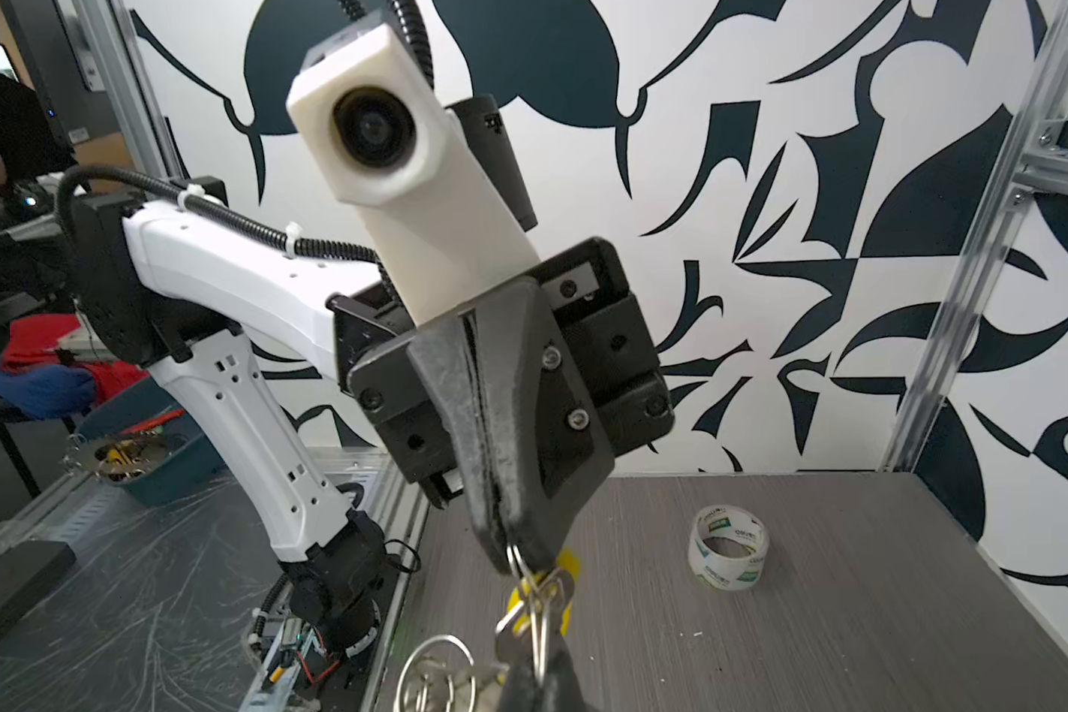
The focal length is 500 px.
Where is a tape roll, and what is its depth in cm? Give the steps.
Pixel: (725, 522)
Opposite edges: (718, 589), (737, 507)
Size in pixels = √((737 - 718)² + (589 - 507)²) = 84 px
True size ≈ 10.1 cm
Distance from the camera = focal length × true size / size in pixels = 500 × 10.1 / 84 = 60.1 cm
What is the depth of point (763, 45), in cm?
55.4
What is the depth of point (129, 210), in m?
0.351
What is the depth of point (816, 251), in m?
0.663
